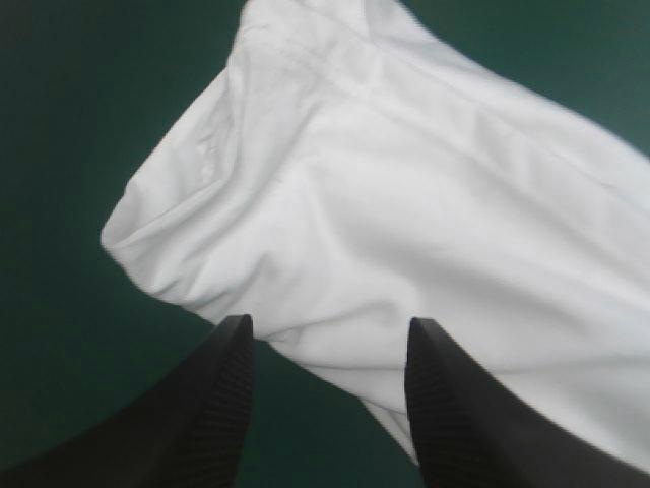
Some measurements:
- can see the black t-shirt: no
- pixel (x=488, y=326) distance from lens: 8 inches
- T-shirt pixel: (x=407, y=193)
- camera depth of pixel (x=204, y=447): 3 inches
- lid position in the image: not in view
